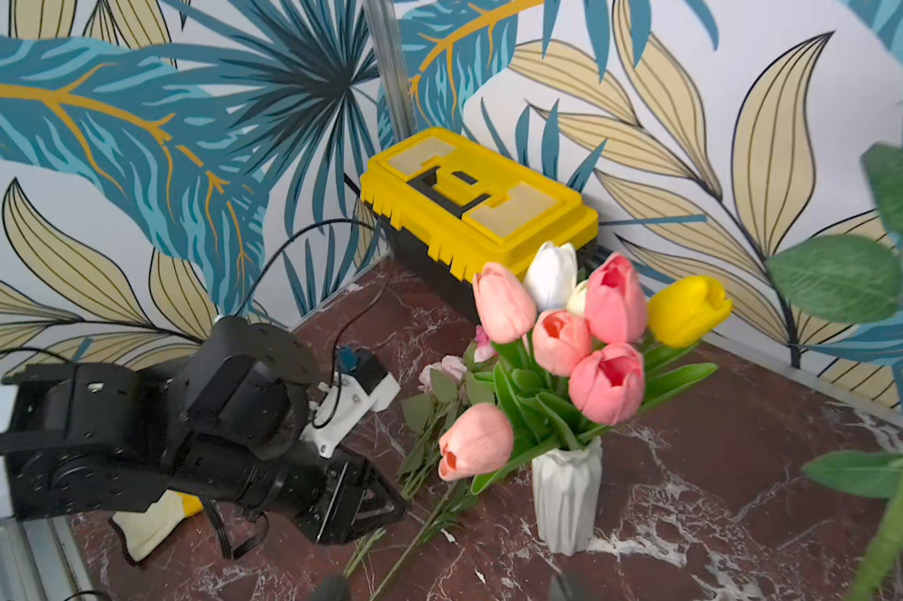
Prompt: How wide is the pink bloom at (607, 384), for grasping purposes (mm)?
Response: approximately 36 millimetres

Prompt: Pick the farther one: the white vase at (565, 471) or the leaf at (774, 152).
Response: the leaf

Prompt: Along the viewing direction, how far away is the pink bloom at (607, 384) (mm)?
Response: approximately 230 millimetres

